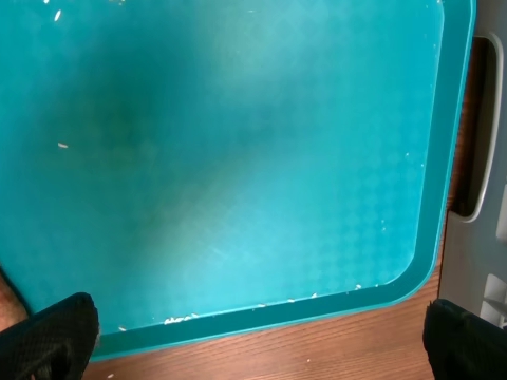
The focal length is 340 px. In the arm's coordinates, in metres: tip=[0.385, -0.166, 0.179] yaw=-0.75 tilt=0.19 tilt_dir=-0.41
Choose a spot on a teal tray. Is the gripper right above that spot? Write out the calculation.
Teal tray: pixel (219, 148)
Going straight down, the gripper lands at: (219, 144)
Error right in the image ≈ 0.000 m
Error up in the image ≈ -0.003 m
Image right, in the arm's axes = (cos(yaw), sin(yaw)) = (cos(-0.75), sin(-0.75)) = (0.732, -0.682)
Image up, in the arm's axes = (-sin(yaw), cos(yaw)) = (0.682, 0.732)
Move = error right × image right + error up × image up = 0.000 × (0.732, -0.682) + (-0.003) × (0.682, 0.732) = (-0.002, -0.002) m
Target = tip + move = (0.385, -0.166) + (-0.002, -0.002) = (0.383, -0.168) m
Length of the move = √((-0.002)² + (-0.002)²) = 0.003 m
Lined up (within 0.02 m)? 0.003 < 0.02, so yes
